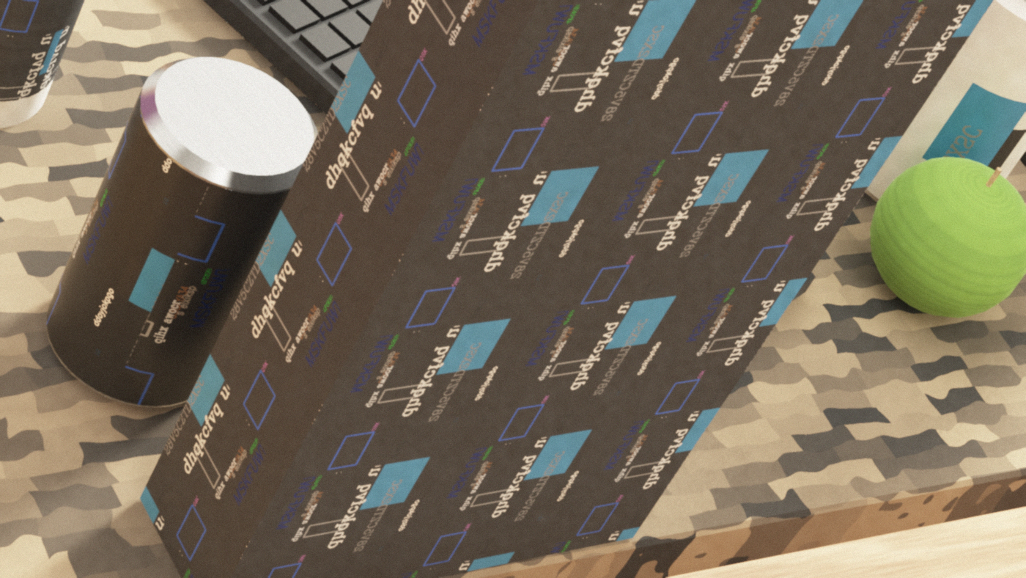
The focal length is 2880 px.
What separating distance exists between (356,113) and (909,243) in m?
0.424

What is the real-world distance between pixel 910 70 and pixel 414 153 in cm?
17.9

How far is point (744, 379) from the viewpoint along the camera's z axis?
3.955 ft

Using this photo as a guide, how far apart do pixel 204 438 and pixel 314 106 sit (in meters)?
0.267

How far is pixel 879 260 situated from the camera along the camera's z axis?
1269mm

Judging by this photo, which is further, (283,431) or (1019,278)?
(1019,278)

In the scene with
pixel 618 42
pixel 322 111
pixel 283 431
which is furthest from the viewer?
pixel 322 111

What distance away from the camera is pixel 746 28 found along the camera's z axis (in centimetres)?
87.4

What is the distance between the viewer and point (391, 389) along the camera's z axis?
3.069ft

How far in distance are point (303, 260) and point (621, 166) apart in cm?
10.8

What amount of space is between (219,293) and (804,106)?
0.739 ft

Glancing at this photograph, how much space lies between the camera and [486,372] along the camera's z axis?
957mm

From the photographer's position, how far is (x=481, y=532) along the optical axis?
1.045 meters

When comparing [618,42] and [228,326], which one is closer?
[618,42]

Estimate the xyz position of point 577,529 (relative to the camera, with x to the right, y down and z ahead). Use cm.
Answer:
(2.4, 9.1, 108.2)

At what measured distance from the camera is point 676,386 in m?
1.032

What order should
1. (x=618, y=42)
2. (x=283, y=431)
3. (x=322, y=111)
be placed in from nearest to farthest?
1. (x=618, y=42)
2. (x=283, y=431)
3. (x=322, y=111)

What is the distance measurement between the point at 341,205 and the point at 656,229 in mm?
108

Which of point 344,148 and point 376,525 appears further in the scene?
point 376,525

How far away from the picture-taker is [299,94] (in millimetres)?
1218

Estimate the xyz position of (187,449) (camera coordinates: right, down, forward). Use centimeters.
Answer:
(-11.3, 5.5, 99.4)

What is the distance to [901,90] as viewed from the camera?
0.948 metres

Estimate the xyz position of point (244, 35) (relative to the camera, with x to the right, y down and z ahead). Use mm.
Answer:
(-114, -108, 1226)
